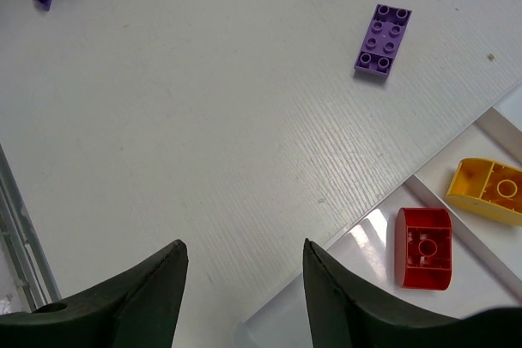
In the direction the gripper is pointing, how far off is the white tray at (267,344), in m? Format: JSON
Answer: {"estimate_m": 0.017}
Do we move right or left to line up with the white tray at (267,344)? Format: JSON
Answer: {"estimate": "right"}
